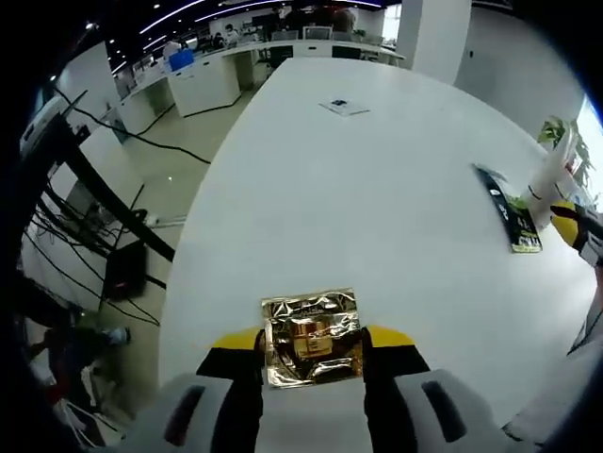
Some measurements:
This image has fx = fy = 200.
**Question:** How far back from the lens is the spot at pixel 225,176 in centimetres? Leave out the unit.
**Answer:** 19.4

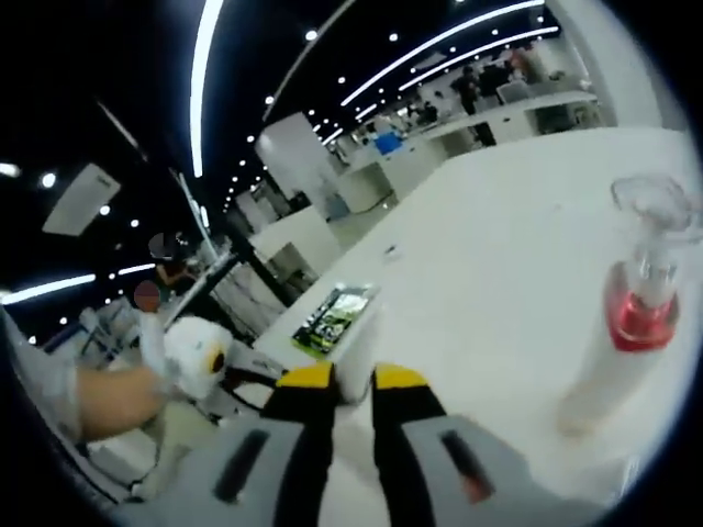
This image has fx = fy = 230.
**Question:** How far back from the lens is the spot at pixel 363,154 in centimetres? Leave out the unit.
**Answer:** 310.2

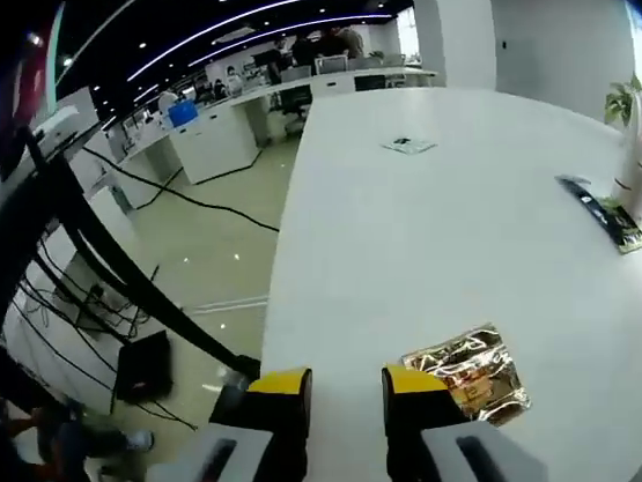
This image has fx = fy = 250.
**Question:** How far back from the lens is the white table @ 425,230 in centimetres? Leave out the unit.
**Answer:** 20.3

